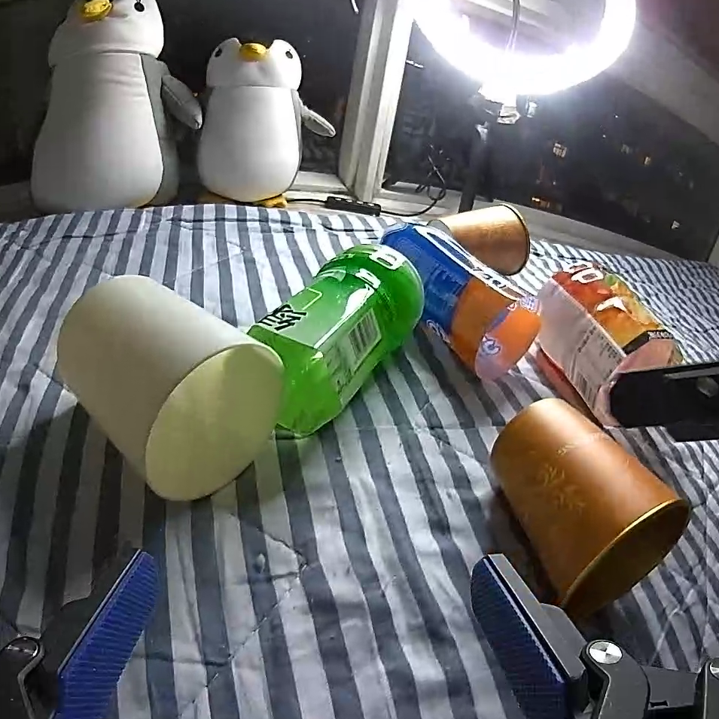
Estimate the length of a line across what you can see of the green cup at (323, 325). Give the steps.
Actual size ≈ 5.6 cm
Opposite edges: (296, 293), (369, 379)
Size in the image = √((369 - 296)² + (379 - 293)²) = 113 px
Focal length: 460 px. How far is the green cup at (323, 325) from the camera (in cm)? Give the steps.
Distance = focal length × actual size / size in the image = 460 × 5.6 / 113 = 22.8 cm
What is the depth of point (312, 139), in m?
0.542
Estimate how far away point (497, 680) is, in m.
0.150
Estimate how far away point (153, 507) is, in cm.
19.0
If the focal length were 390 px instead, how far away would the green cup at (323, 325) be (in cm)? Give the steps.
Distance = focal length × actual size / size in the image = 390 × 5.6 / 113 = 19.3 cm
